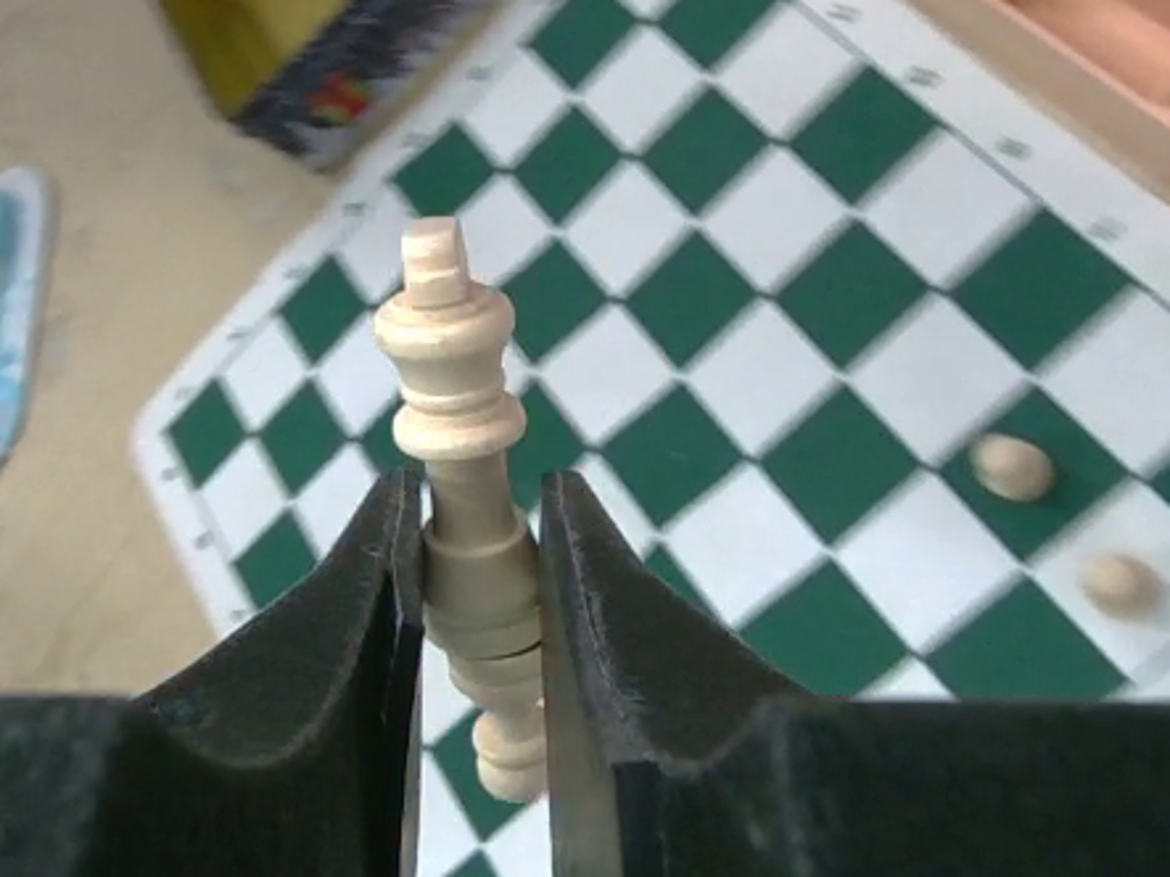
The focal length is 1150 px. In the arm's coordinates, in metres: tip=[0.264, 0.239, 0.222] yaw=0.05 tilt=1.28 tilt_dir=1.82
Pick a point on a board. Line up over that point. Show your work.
Board: at (827, 265)
Going straight down, the gripper lands at: (899, 634)
Gap right in the picture ≈ -0.008 m
Gap up in the picture ≈ 0.112 m
Picture right, in the arm's axes = (cos(yaw), sin(yaw)) = (cos(0.05), sin(0.05)) = (0.999, 0.050)
Picture up, in the arm's axes = (-sin(yaw), cos(yaw)) = (-0.050, 0.999)
Move = gap right · picture right + gap up · picture up = -0.008 · (0.999, 0.050) + 0.112 · (-0.050, 0.999) = (-0.014, 0.111) m
Target = tip + move = (0.264, 0.239) + (-0.014, 0.111) = (0.250, 0.350) m
Length of the move = √((-0.014)² + 0.111²) = 0.112 m
Already lined up (within 0.02 m)? 0.112 ≥ 0.02, so no
